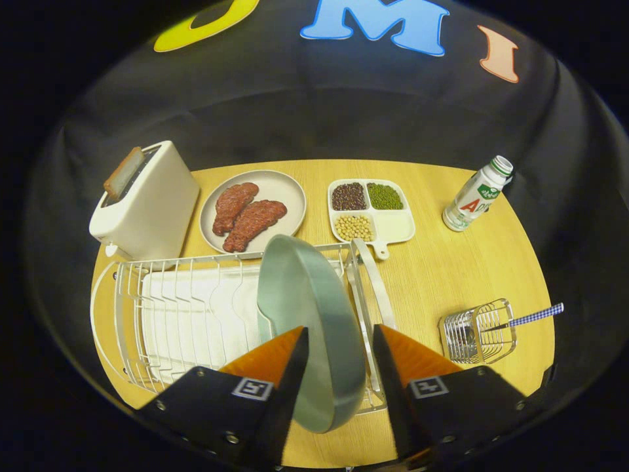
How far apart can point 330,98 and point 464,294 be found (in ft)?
1.884

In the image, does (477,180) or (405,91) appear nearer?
(477,180)

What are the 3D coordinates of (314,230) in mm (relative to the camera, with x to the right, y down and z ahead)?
(-1, -11, 379)

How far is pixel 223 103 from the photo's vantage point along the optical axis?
0.392 m

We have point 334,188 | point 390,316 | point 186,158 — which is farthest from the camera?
point 186,158

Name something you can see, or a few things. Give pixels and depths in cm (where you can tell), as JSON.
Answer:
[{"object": "rack", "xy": [181, 314], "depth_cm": 27.7}, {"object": "plate", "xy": [305, 314]}, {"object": "bare table", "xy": [443, 275], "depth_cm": 32.5}, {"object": "spoon", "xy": [531, 317]}, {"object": "small wire basket", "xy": [479, 331]}]

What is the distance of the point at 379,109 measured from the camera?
0.451m

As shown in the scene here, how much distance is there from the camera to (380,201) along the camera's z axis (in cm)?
40.0

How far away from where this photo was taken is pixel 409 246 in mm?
361

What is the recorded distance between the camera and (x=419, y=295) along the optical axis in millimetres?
306

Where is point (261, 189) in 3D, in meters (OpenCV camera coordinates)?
(-0.113, -0.110, 0.429)

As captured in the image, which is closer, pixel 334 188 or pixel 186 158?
pixel 334 188

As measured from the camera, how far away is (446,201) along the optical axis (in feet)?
1.407

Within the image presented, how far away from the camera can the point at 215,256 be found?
258mm

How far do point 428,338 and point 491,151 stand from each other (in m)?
0.751

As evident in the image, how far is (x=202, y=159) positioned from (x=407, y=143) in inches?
23.70

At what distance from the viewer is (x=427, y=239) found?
0.368m

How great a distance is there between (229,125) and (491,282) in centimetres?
73.2
